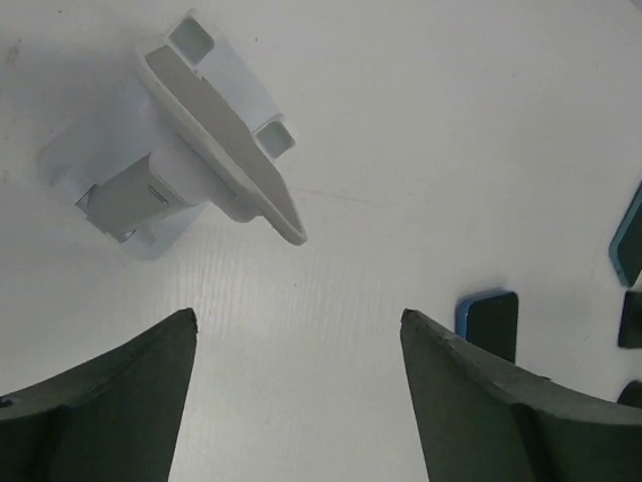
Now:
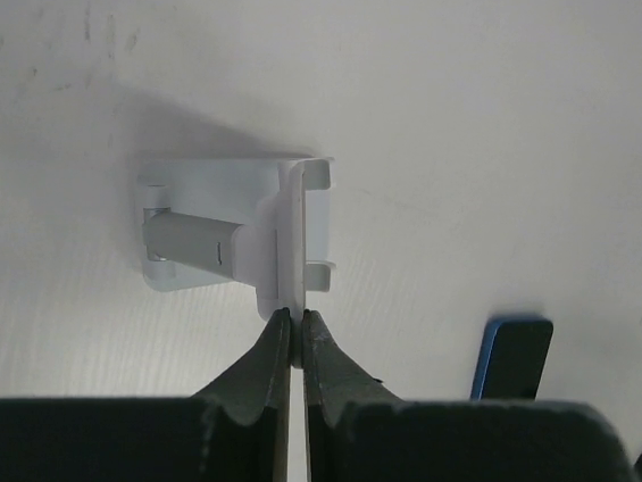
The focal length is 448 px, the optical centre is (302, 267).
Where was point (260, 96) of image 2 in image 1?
hidden
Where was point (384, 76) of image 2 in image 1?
[308, 66]
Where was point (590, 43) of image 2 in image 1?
[498, 15]
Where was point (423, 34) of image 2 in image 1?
[340, 19]
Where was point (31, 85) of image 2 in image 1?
out of view
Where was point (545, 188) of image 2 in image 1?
[485, 161]
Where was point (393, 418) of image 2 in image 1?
on the gripper
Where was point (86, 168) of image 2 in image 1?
out of view
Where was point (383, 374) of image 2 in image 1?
[364, 382]
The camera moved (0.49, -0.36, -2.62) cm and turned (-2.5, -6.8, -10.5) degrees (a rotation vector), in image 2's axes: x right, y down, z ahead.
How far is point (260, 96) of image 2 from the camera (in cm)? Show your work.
Match in image 1: hidden, so can't triangulate
Depth ≈ 24.4 cm
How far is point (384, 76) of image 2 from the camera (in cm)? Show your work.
Match in image 1: (308, 66)
Lens distortion: small
Without the rotation = (308, 66) rotated by (2.5, 6.8, 10.5) degrees = (402, 49)
Parallax in y = 49 − 76 = -27 px
Pixels from centre = 49 − 267 = -218 px
Depth = (focal length × move down − pixels from centre × move ahead) ÷ parallax = (448 × (-0.36) − (-218) × (-2.62)) ÷ (-27) = (-161.28 − 571.16) ÷ (-27) = -732.44 ÷ (-27) = 27.1 cm
